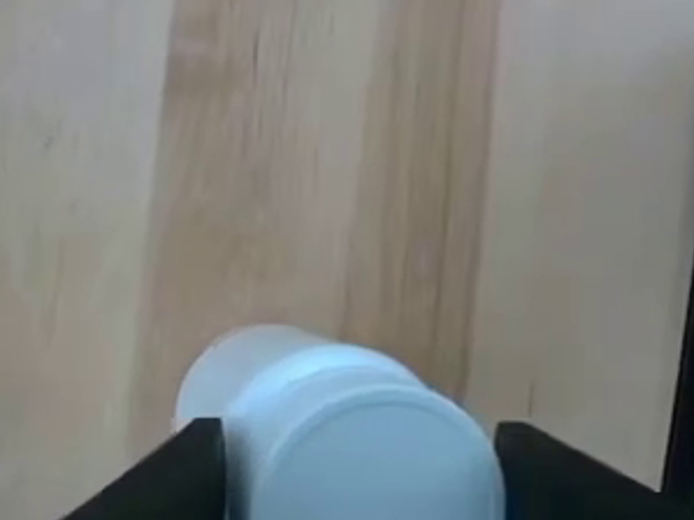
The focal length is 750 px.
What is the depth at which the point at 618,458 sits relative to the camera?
7.76 inches

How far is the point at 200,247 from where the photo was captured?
15.6 cm

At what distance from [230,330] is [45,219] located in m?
0.044

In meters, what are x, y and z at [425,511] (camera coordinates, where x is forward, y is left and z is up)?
(0.099, -0.010, -0.034)

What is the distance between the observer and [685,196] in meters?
0.203

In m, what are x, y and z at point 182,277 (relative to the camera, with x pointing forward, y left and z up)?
(0.155, 0.034, -0.004)

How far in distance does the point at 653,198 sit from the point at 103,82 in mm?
137

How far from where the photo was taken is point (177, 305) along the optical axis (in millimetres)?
155

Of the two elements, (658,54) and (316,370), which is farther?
(658,54)

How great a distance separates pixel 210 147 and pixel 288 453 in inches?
3.18

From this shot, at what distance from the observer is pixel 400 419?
9.9cm

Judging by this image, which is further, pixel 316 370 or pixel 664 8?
pixel 664 8

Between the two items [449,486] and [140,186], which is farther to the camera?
[140,186]

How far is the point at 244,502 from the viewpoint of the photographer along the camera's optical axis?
9.6 cm

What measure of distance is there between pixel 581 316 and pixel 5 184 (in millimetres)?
137

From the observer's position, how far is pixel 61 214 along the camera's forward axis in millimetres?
146

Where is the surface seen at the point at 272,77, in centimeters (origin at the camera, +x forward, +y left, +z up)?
(16.2, 1.6, 3.8)

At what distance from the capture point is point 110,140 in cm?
14.9

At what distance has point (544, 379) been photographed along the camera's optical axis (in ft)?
0.617

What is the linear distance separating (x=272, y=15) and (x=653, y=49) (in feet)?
0.324

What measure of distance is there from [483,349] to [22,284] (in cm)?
10.5
